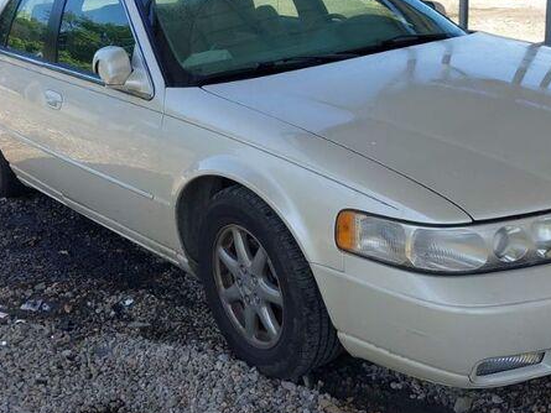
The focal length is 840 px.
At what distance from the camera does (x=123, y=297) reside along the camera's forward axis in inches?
161

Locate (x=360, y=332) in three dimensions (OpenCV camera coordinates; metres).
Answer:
(0.27, 0.40, 2.66)

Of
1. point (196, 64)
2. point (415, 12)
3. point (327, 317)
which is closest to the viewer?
point (327, 317)

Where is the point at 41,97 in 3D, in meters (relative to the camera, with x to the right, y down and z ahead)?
(-1.20, -0.56, 4.33)

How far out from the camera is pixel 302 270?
2798mm

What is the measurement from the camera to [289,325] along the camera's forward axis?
2.94m

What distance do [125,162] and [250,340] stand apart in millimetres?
994

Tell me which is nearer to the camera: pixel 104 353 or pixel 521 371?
pixel 521 371

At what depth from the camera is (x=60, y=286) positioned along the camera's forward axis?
4.27 m

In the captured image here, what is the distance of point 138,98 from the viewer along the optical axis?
3509mm

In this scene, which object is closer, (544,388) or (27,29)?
(544,388)

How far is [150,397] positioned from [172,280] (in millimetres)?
1090

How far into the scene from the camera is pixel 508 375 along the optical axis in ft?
8.28

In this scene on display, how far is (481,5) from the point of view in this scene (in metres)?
16.6

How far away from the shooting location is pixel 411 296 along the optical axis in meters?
2.46

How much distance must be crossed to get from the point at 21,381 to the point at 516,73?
2.37m

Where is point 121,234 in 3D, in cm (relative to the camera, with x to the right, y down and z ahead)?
(-74, 13, 405)

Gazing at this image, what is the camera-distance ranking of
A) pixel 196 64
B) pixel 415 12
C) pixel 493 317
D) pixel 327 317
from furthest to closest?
pixel 415 12, pixel 196 64, pixel 327 317, pixel 493 317

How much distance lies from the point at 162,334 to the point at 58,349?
0.44 meters

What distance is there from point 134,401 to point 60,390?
33 cm

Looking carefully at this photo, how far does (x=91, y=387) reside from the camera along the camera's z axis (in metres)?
3.31

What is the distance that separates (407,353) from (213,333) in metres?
1.30

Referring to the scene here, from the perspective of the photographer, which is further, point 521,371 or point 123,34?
point 123,34
